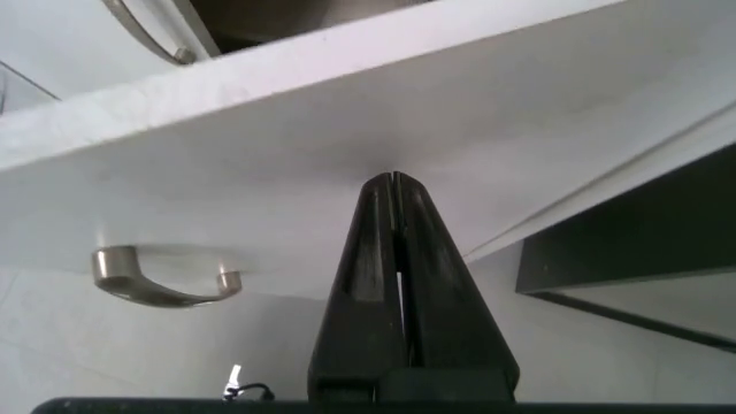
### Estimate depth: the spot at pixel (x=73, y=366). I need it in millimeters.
Roughly 983 millimeters.

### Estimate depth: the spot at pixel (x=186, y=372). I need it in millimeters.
Roughly 958 millimeters.

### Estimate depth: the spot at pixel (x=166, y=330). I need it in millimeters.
Roughly 980 millimeters.

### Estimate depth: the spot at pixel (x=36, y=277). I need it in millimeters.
Roughly 1031 millimeters.

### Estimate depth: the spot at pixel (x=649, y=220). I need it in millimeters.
Roughly 481 millimeters.

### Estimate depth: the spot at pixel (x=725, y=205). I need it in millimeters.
Roughly 368 millimeters.

